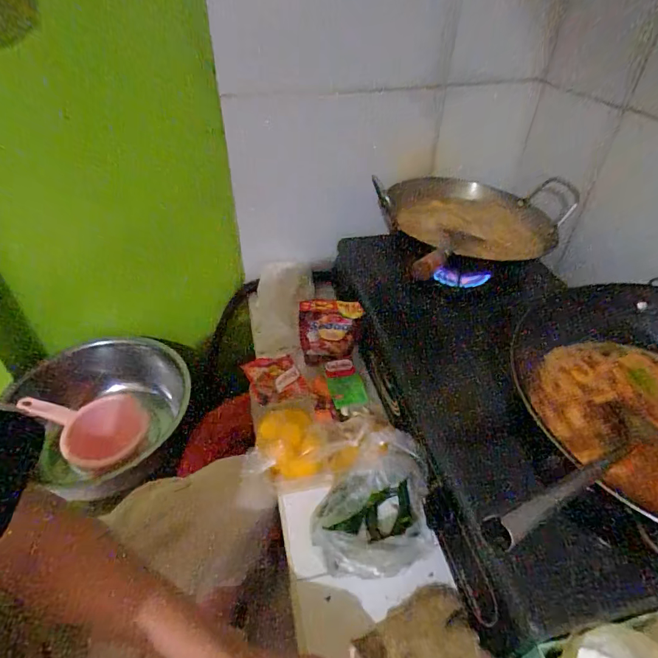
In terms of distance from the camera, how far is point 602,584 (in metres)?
0.431

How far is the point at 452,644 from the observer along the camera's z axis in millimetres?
450

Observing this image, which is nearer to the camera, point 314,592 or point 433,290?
point 314,592

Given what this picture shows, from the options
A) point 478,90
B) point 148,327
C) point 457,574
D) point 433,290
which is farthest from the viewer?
point 148,327

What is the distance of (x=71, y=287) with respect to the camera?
93.3cm

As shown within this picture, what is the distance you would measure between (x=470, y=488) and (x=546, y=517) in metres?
0.082

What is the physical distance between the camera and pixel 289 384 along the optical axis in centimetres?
69.0

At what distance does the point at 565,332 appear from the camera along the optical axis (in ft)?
1.941

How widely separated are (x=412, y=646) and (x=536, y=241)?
27.06 inches

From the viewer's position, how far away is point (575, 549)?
45.0 centimetres

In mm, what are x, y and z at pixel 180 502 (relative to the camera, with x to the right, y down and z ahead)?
(-200, 233, 573)

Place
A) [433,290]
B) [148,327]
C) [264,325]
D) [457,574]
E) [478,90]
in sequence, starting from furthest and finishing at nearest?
[148,327]
[264,325]
[433,290]
[478,90]
[457,574]

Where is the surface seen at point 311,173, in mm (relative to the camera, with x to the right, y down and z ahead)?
(-28, -243, 664)

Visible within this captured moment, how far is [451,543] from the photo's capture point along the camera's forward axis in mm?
492

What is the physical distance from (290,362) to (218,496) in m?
0.240

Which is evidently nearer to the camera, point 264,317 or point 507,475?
point 507,475

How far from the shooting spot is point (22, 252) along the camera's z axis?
0.856 metres

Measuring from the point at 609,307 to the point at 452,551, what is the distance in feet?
1.264

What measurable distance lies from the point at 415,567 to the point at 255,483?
0.766 ft

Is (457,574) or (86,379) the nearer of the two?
(457,574)

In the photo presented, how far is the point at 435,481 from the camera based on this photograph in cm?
51.7

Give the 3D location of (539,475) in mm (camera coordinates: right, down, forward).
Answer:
(240, 167, 484)

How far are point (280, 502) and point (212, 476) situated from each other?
0.333 ft
